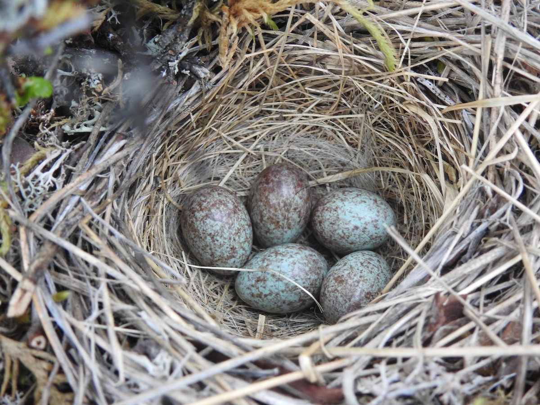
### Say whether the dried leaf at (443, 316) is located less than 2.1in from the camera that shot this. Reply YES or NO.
NO

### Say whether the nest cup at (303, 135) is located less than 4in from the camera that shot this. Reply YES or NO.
NO

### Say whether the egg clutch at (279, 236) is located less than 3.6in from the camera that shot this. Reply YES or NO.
NO

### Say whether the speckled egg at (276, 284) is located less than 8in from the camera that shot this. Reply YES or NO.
YES

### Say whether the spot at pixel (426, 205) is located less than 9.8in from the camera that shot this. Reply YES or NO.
YES

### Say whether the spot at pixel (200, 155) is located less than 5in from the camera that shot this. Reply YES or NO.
NO

